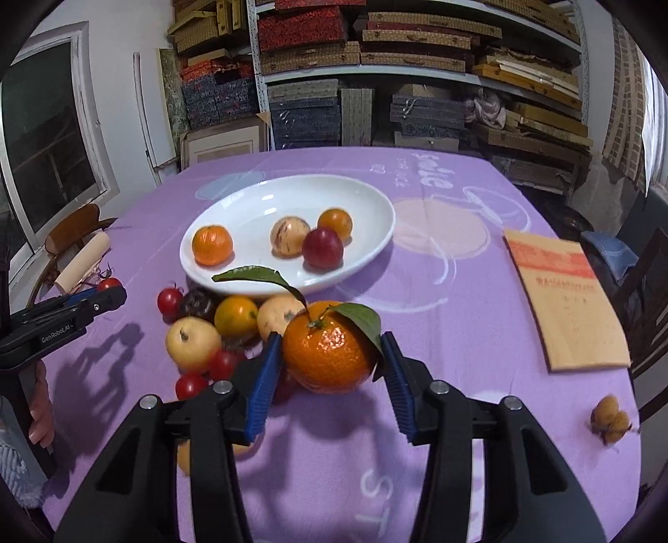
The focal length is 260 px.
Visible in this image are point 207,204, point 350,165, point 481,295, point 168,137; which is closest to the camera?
point 481,295

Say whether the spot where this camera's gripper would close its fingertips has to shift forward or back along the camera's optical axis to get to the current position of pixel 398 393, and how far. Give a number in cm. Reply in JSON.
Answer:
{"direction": "back", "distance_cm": 4.7}

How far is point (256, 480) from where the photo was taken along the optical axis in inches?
4.74

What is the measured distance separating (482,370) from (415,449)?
3.26 inches

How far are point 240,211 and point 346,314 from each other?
0.307 metres

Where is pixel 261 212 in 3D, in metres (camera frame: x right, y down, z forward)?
(-0.101, -0.092, 0.363)

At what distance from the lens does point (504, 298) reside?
0.217 meters

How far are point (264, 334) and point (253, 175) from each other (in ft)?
1.530

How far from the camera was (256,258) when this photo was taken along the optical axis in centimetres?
27.8

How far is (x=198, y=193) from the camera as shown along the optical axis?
50.2 cm

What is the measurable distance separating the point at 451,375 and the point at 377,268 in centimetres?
13.4

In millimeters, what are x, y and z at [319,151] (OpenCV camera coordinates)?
(-29, -337, 643)

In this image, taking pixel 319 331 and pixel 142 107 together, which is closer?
pixel 319 331

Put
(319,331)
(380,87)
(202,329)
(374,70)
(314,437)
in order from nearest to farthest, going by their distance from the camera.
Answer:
(319,331), (314,437), (202,329), (374,70), (380,87)

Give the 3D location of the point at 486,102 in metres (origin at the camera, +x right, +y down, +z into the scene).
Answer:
(0.851, -0.943, 0.964)

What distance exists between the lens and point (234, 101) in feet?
4.006

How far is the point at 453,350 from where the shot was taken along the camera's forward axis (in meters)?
0.184

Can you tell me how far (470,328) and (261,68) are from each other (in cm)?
151.0

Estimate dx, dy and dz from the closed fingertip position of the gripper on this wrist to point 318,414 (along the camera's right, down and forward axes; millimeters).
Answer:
(-9, 59, 27)

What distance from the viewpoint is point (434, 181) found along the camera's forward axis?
0.441 meters

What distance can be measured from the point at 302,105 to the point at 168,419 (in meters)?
1.473

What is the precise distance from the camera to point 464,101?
40.68 inches

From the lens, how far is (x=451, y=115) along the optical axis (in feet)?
3.394

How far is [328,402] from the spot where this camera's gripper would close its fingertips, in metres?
0.062

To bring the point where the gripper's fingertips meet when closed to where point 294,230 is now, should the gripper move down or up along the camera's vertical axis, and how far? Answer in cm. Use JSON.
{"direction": "up", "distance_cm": 8.2}

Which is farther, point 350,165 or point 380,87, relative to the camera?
point 380,87

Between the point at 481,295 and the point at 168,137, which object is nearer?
the point at 481,295
